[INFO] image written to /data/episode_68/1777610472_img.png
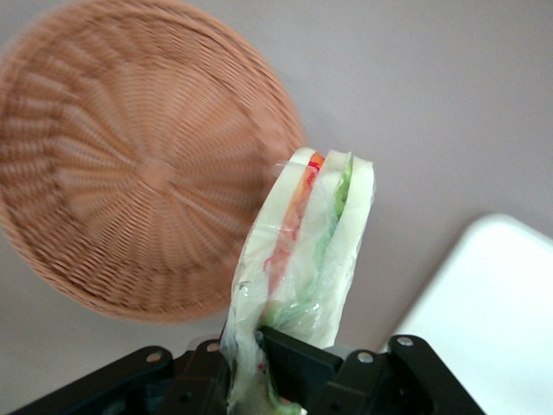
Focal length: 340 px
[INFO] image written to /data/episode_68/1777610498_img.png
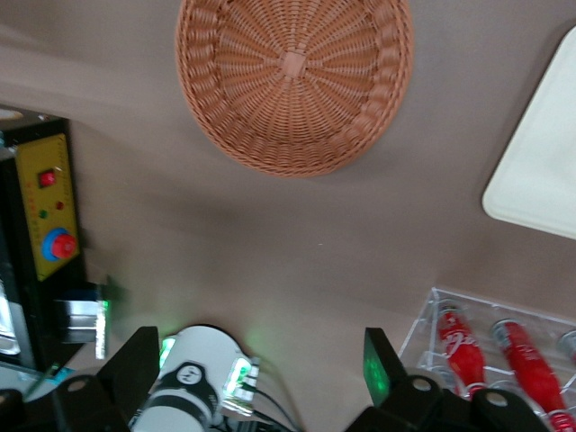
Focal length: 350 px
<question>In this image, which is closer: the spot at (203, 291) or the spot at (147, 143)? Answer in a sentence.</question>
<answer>I'd say the spot at (147, 143).</answer>
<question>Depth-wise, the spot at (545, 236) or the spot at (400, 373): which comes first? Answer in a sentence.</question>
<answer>The closer one is the spot at (400, 373).</answer>
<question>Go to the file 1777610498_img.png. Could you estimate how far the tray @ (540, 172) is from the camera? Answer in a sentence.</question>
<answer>The camera is 48.8 centimeters from the tray @ (540, 172).</answer>
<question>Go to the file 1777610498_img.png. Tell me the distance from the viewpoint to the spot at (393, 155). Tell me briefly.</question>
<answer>Somewhere near 50.9 centimeters.</answer>
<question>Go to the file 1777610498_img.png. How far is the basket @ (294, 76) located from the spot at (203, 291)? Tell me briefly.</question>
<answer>Best guess: 42.2 centimeters.</answer>
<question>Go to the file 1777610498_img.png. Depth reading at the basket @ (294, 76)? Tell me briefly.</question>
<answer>47.1 centimeters.</answer>
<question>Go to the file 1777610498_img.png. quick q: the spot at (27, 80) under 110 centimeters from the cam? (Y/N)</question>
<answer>Y</answer>
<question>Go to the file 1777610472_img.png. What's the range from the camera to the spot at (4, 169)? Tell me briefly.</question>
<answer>Looks like 31.4 centimeters.</answer>
